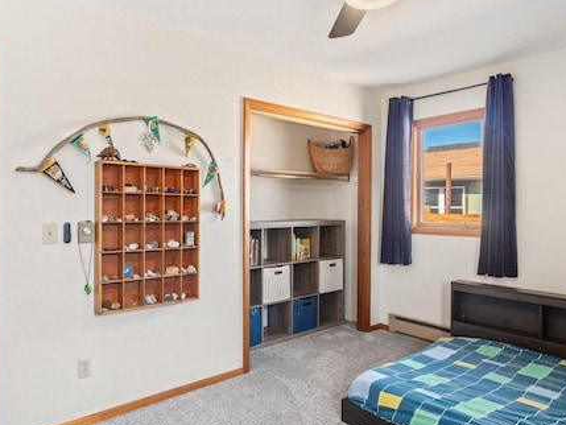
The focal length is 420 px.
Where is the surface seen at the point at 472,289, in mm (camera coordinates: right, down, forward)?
(1581, 643, 3381)

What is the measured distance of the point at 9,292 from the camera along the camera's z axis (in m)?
2.37

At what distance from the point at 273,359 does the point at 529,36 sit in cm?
320

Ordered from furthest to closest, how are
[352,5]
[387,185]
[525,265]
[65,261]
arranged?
[387,185]
[525,265]
[65,261]
[352,5]

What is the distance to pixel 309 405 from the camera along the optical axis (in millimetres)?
2747

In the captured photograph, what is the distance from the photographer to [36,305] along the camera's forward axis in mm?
2447

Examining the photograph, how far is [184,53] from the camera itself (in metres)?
3.03

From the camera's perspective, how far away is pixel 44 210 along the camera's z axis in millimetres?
2483

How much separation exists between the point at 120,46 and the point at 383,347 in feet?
10.6

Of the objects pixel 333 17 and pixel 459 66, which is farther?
pixel 459 66

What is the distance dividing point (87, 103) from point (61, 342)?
4.70 feet

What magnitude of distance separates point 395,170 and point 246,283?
1.91 metres

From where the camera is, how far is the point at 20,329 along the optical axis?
7.87 ft

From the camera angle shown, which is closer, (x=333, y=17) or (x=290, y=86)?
(x=333, y=17)

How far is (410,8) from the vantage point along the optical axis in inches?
101

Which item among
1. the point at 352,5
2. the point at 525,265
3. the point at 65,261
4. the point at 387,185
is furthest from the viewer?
the point at 387,185

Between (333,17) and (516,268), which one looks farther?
(516,268)

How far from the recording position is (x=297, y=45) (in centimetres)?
323

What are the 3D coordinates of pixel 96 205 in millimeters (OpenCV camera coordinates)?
(-1124, -40, 2618)

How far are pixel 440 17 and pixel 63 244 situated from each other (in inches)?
107

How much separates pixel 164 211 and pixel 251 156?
1.69 meters

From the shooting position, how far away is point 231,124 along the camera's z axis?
330 cm

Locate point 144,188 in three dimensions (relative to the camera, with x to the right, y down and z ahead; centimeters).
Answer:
(-87, -15, 272)
